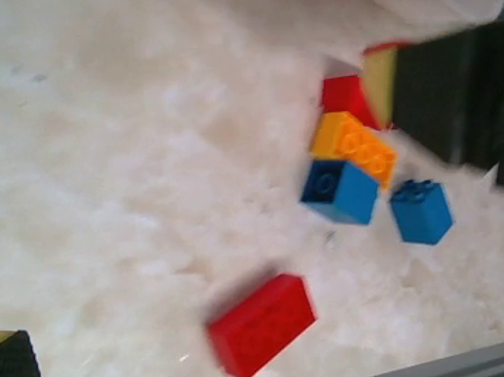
(1) To make the orange lego near (342, 138) bump the small blue square brick near (420, 208) by a sideways shove, should the shove go leftward or rightward, as the camera sees it?
Solution: Rightward.
(2) Along the camera's left-right direction, which way would the orange lego near (342, 138) have to move to get closer to the small blue square brick near (420, 208): right or left?
Solution: Right.
(3) With y pointing up, when moving the mouse from the orange lego near (342, 138) to the red lego near (273, 317), is the vertical offset positive or negative?
Solution: Negative.
